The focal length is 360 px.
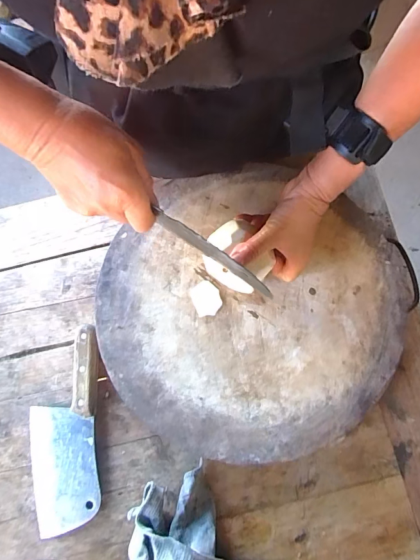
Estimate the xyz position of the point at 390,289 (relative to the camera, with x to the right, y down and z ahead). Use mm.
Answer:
(206, 11, 413)

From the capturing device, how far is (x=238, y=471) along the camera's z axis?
0.423m

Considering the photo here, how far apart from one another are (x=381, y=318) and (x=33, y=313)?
42.4 cm

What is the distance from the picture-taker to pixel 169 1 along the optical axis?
15.4 centimetres

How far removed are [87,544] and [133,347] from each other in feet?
0.749

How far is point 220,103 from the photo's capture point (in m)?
0.301

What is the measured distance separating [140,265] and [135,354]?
10.2 cm

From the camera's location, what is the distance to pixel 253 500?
1.369ft

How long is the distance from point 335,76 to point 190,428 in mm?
370

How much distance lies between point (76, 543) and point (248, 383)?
0.873 ft

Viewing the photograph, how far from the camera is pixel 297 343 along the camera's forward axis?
0.413 m

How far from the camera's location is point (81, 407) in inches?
16.55

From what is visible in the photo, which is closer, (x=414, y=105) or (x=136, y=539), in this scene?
(x=414, y=105)

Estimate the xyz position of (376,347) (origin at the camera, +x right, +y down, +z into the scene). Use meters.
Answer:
(0.185, 0.075, 0.403)

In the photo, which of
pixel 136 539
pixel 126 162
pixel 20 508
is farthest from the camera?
pixel 20 508

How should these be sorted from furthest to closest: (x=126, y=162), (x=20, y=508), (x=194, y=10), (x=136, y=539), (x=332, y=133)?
(x=20, y=508)
(x=136, y=539)
(x=332, y=133)
(x=126, y=162)
(x=194, y=10)

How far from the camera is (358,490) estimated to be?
0.418m

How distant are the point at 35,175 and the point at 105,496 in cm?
112.9

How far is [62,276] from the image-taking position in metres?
0.470

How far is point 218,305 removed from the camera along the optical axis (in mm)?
418

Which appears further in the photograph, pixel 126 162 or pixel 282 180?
pixel 282 180

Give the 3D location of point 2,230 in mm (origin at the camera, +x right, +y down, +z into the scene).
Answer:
(-281, -66, 491)

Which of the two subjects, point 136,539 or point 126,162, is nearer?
point 126,162
